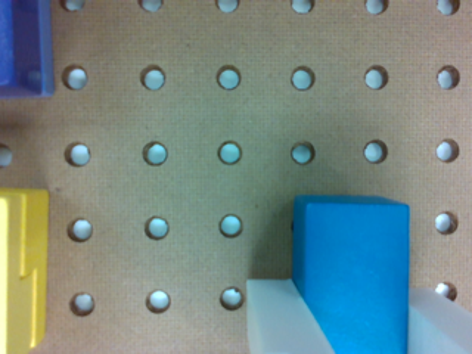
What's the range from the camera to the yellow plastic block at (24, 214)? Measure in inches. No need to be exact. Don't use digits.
Five inches.
